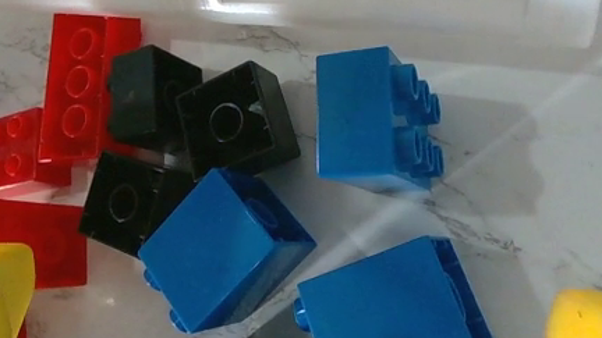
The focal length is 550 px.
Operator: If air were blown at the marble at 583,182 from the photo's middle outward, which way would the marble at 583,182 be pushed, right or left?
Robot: right
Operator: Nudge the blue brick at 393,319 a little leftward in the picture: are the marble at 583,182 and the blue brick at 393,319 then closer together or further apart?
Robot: further apart
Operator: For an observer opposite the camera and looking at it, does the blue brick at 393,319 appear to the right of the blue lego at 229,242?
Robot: no
